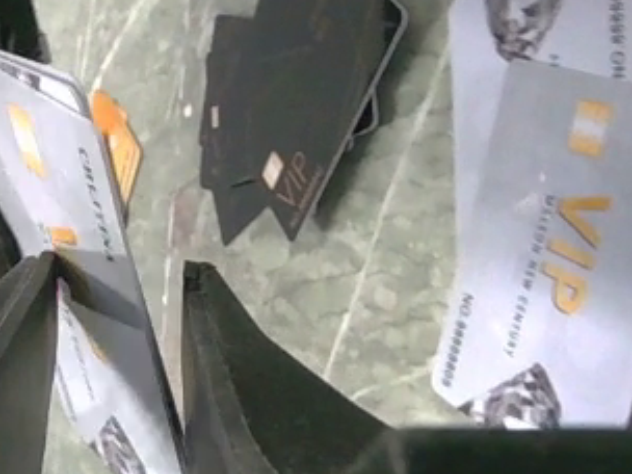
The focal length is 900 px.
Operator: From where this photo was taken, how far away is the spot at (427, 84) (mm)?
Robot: 257 millimetres
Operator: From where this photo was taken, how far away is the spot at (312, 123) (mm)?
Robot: 288 millimetres
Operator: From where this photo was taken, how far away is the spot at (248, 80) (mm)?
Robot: 325 millimetres
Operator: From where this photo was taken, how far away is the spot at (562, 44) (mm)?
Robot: 207 millimetres
